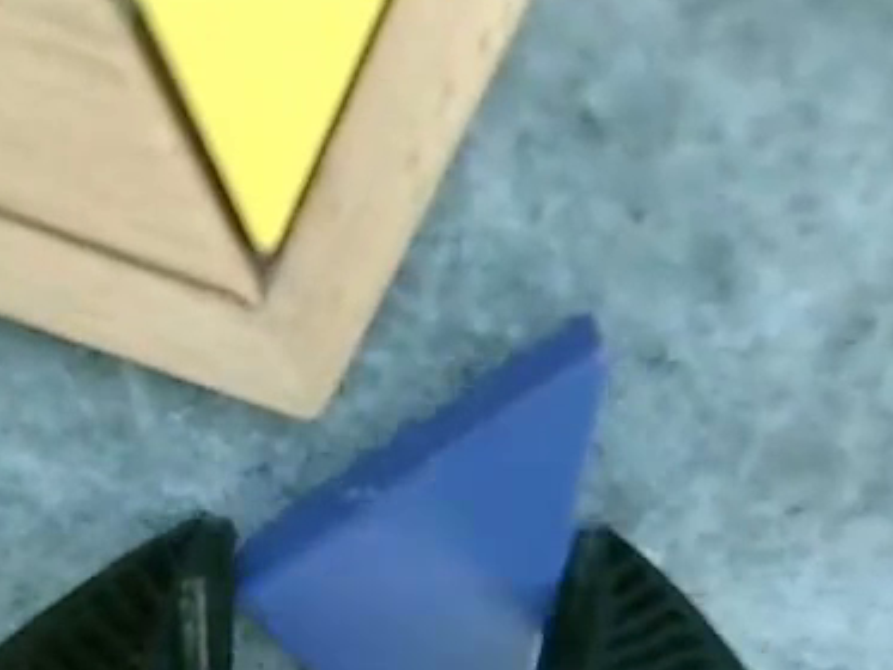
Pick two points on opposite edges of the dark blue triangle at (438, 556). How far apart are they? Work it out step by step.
Real span ≈ 3.0 cm
Edge pixels: (275, 519), (560, 585)
Span in pixels = √((560 − 275)² + (585 − 519)²) = 293 px
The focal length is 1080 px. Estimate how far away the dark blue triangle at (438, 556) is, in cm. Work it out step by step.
Distance = focal length × real span ÷ span in pixels = 1080 × 3.0 ÷ 293 = 11.1 cm
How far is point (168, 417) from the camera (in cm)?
11.2
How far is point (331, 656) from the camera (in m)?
0.110
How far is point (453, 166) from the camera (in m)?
0.099
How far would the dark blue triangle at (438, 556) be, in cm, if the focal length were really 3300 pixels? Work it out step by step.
Distance = focal length × real span ÷ span in pixels = 3300 × 3.0 ÷ 293 = 33.8 cm
